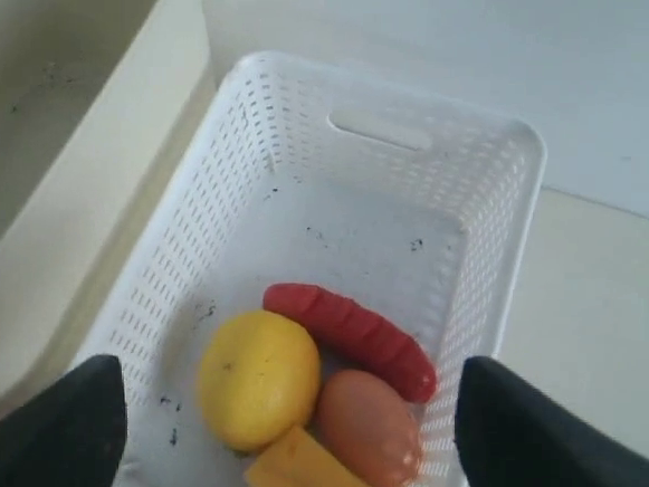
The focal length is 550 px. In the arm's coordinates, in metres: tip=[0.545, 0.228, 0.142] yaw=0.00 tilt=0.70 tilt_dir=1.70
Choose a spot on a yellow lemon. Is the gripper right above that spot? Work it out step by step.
Yellow lemon: pixel (258, 383)
Spot straight below the gripper: (317, 416)
Offset right in the image ≈ -0.024 m
Offset up in the image ≈ 0.012 m
Image right, in the arm's axes = (cos(yaw), sin(yaw)) = (cos(0.00), sin(0.00)) = (1.000, 0.000)
Image up, in the arm's axes = (-sin(yaw), cos(yaw)) = (0.000, 1.000)
Move = offset right · image right + offset up · image up = -0.024 · (1.000, 0.000) + 0.012 · (0.000, 1.000) = (-0.024, 0.012) m
Target = tip + move = (0.545, 0.228) + (-0.024, 0.012) = (0.521, 0.240) m
Distance to move = √((-0.024)² + 0.012²) = 0.027 m
Lined up (within 0.02 m)? 0.027 ≥ 0.02, so no
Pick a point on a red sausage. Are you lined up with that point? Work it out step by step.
Red sausage: pixel (362, 335)
Spot straight below the gripper: (317, 416)
Offset right in the image ≈ 0.021 m
Offset up in the image ≈ 0.037 m
Image right, in the arm's axes = (cos(yaw), sin(yaw)) = (cos(0.00), sin(0.00)) = (1.000, 0.000)
Image up, in the arm's axes = (-sin(yaw), cos(yaw)) = (0.000, 1.000)
Move = offset right · image right + offset up · image up = 0.021 · (1.000, 0.000) + 0.037 · (0.000, 1.000) = (0.021, 0.037) m
Target = tip + move = (0.545, 0.228) + (0.021, 0.037) = (0.566, 0.265) m
Distance to move = √(0.021² + 0.037²) = 0.043 m
Lined up (within 0.02 m)? 0.043 ≥ 0.02, so no
